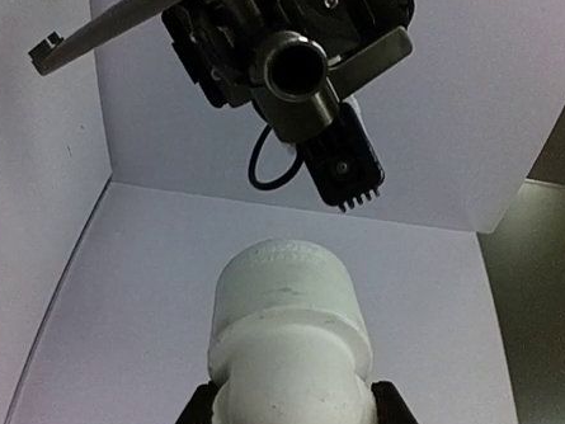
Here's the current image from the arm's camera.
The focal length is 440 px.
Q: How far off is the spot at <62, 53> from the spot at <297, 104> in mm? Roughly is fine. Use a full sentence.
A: Taking depth into account, the spot at <297, 104> and the spot at <62, 53> are 147 millimeters apart.
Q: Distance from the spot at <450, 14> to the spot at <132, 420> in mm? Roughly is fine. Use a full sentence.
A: The segment joining the spot at <132, 420> and the spot at <450, 14> has a length of 887 millimeters.
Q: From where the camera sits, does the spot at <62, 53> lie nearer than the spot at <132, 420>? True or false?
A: True
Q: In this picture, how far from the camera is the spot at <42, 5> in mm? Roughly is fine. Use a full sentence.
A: The camera sees the spot at <42, 5> at a depth of 532 millimeters.
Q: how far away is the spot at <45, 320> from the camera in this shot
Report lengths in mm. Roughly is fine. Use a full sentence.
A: Relative to the camera, the spot at <45, 320> sits at a depth of 734 millimeters.
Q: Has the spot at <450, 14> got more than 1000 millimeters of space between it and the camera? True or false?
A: False
